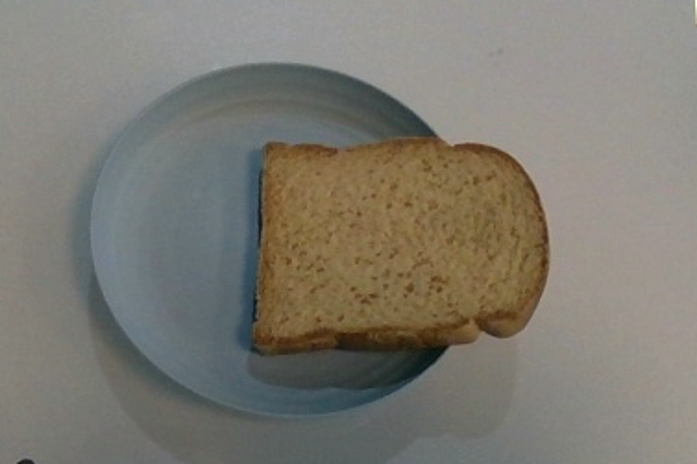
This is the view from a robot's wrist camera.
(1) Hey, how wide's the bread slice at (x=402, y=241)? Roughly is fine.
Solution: 14 centimeters
